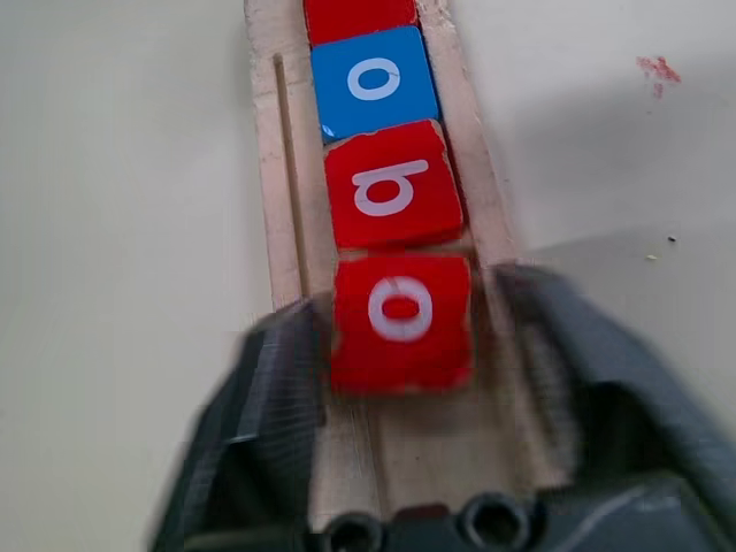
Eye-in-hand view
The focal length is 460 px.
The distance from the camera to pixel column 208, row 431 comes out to 6.8 centimetres.
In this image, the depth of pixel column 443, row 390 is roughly 9.9 centimetres.
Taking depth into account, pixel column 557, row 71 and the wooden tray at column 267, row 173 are 8.1 centimetres apart.
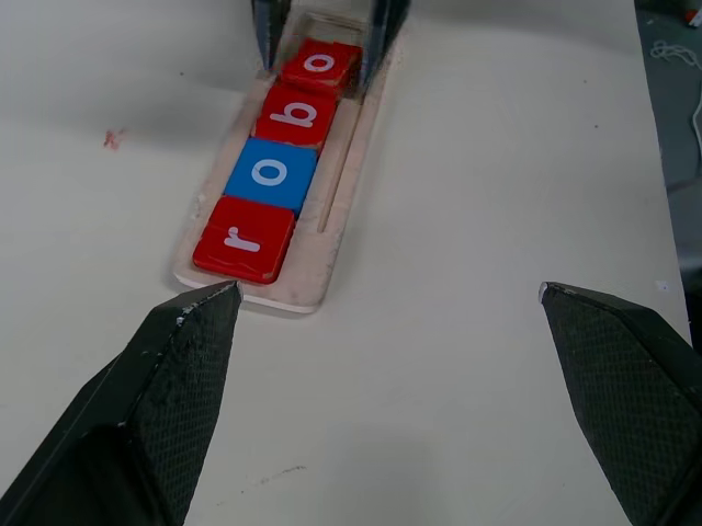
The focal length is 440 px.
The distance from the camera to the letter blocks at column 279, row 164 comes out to 17.7 centimetres.
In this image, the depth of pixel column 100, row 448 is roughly 5.6 centimetres.
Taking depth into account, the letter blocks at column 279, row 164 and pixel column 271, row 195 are 1.5 centimetres apart.
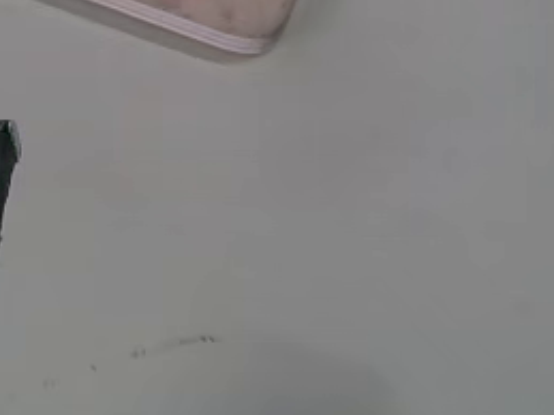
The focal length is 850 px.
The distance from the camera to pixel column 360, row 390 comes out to 14.0 centimetres.
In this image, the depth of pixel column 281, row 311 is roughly 14.3 centimetres.
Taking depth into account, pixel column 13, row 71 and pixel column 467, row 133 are 8.3 centimetres apart.
